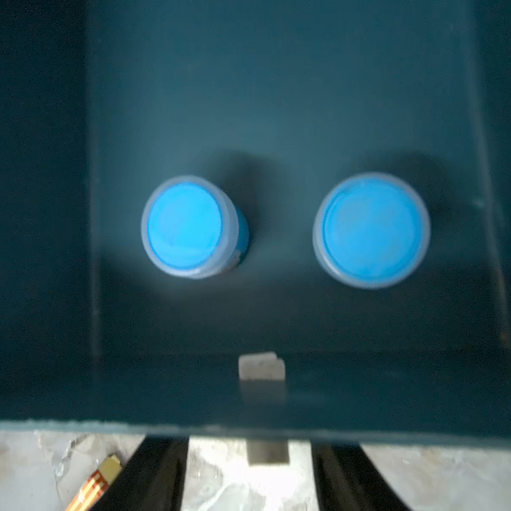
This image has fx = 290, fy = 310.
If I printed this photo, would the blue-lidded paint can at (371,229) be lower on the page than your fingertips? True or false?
False
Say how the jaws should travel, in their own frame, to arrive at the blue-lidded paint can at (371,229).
Right: 0.035 meters / up: 0.056 meters / forward: 0.018 meters
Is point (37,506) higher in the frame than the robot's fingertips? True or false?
False
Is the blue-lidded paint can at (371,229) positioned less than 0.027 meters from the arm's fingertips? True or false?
False
